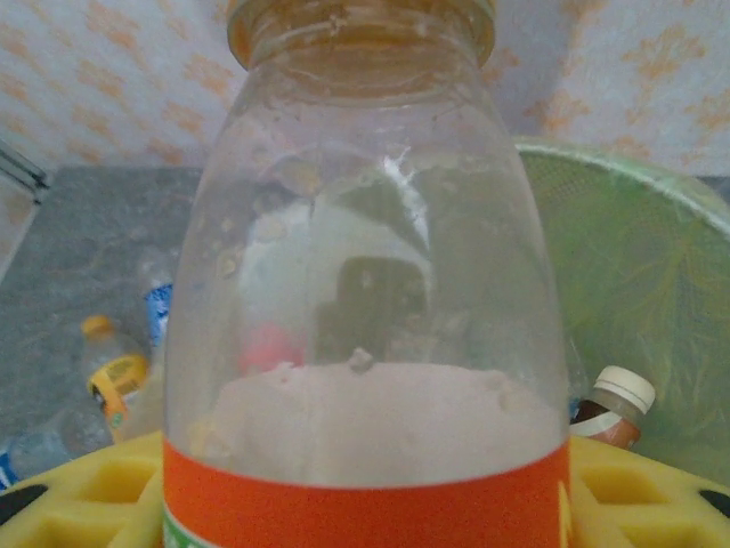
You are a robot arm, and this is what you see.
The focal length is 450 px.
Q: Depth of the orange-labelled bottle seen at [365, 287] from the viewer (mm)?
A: Its depth is about 68 mm.
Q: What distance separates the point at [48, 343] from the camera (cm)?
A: It's roughly 56.8 cm from the lens.
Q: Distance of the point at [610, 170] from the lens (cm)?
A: Maybe 20.4 cm.
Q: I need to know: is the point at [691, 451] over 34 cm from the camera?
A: Nope
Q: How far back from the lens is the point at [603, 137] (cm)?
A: It's about 45.9 cm away.
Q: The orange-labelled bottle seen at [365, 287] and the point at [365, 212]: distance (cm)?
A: Just about 1.3 cm.
